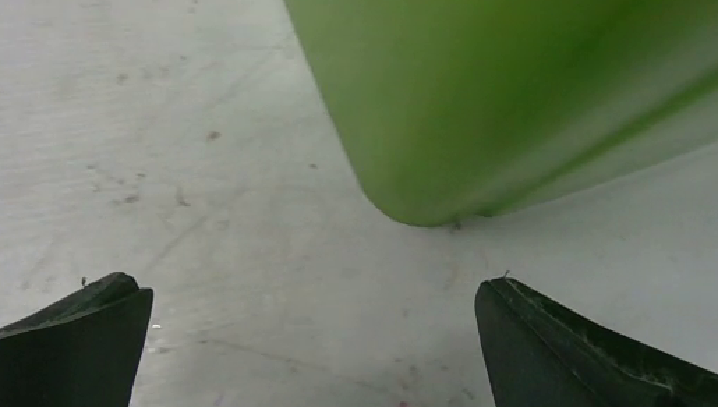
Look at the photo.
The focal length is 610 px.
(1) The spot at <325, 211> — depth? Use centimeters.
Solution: about 24.5 cm
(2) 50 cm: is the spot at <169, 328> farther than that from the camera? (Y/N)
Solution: N
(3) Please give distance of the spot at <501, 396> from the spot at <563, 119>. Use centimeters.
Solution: about 6.2 cm
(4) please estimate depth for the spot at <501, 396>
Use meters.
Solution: about 0.135 m
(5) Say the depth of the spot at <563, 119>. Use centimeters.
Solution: about 13.3 cm
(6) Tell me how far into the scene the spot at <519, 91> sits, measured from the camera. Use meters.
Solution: about 0.128 m
